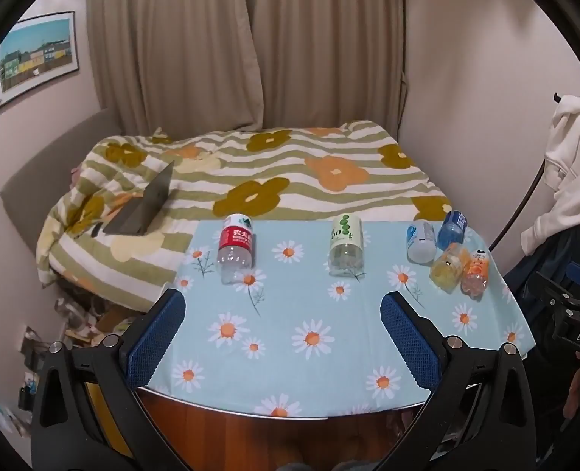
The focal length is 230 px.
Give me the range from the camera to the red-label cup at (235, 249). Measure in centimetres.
39.1 centimetres
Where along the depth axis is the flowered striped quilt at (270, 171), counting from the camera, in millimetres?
991 millimetres
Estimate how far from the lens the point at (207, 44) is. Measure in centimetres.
100.1 centimetres
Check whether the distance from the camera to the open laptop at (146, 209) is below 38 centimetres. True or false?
False
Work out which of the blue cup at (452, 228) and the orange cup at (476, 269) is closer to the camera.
The orange cup
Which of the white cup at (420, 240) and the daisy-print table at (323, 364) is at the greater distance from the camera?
The white cup
